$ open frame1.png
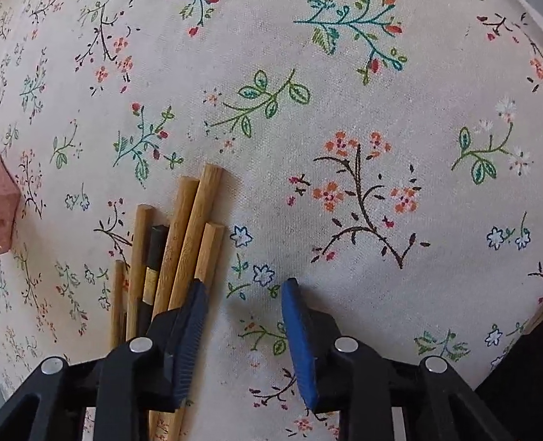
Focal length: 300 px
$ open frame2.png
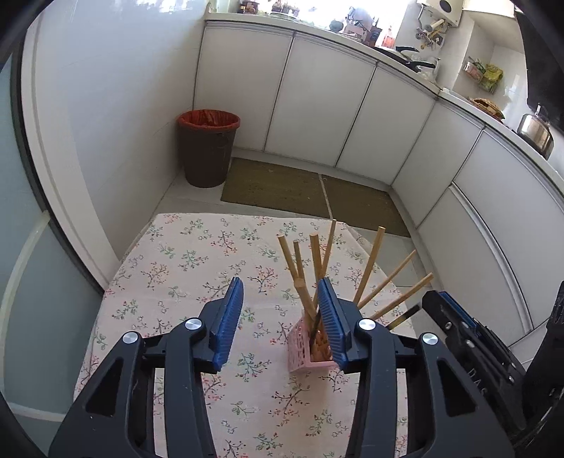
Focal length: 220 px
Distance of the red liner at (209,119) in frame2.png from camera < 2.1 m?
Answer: yes
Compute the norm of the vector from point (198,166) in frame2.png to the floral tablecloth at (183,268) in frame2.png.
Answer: 0.608 m
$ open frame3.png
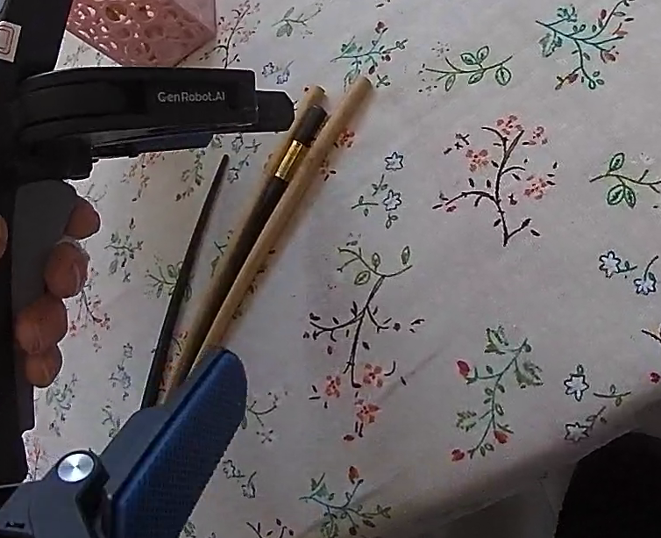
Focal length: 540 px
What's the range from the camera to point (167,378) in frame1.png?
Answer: 0.070 m
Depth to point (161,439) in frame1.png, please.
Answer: 0.166 m
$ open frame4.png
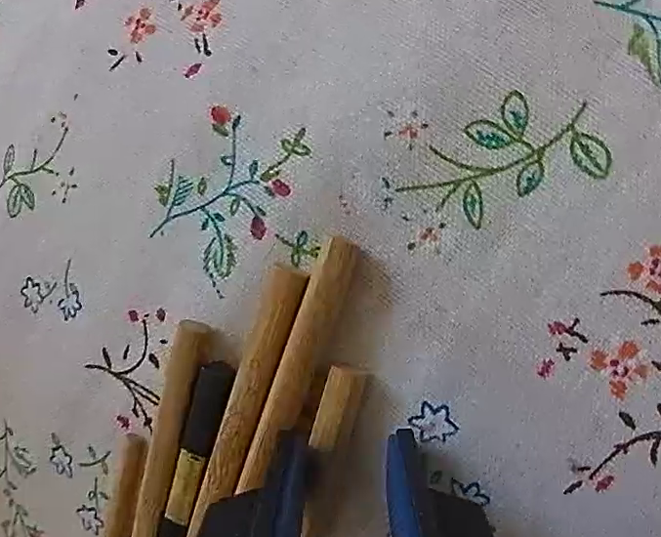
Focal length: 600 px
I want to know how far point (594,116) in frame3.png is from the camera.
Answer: 0.194 m
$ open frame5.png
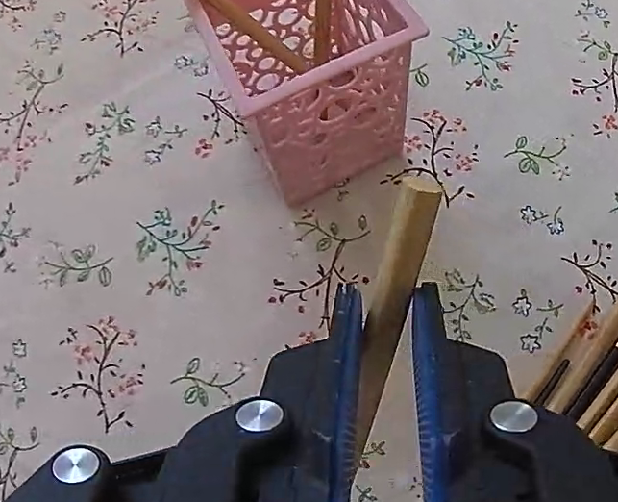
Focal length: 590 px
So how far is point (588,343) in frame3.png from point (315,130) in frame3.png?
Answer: 0.168 m
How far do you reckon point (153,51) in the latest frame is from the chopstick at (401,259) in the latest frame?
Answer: 0.283 m
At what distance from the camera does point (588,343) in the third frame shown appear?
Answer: 0.180 m
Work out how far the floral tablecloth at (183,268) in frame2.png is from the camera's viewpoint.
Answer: 0.363 m
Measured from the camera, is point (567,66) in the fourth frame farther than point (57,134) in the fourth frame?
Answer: no
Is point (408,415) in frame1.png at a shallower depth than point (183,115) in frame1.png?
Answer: yes
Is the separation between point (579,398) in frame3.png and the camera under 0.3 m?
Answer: yes
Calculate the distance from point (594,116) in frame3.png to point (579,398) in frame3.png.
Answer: 0.114 m
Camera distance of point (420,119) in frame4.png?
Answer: 0.119 m
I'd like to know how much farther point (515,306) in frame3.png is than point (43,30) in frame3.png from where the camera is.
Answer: 0.054 m
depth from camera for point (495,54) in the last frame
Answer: 0.318 m
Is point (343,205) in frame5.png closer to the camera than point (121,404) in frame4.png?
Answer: no
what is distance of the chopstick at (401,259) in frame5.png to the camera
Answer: 0.114 m
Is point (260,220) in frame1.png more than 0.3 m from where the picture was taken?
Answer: no
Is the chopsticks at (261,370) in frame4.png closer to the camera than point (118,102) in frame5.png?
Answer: yes
